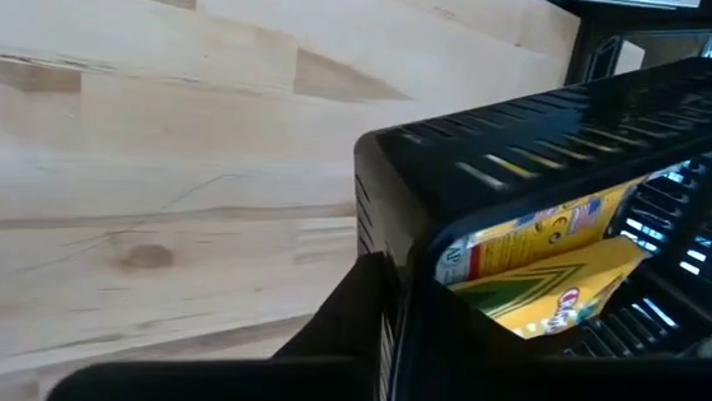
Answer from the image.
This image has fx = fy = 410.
What is the depth value of pixel 471,102, in mm? Answer in a sentence. -> It's 421 mm away.
Does pixel 343,264 lie beyond 510 mm of the camera? -> No
Looking at this photo, what's the depth of pixel 635,91, in mm? Tell me briefly. -> About 134 mm.
Who's farther from the camera here, pixel 478,382 or pixel 285,302? Answer in a sentence. -> Pixel 285,302 is deeper.
how far between pixel 635,91 and pixel 57,368
Use mm. Tell me briefly. -> Roughly 329 mm in a straight line.
Depth reading at pixel 665,237, in mm? Tell me briefly. -> Close to 160 mm.
What is the Euclidean distance between pixel 343,264 and pixel 471,102, in mm? Answer in a sentence. -> It comes to 208 mm.
Can you tell how far pixel 57,368 is from the camera, in mm? Tell me briefly. -> Estimated at 249 mm.
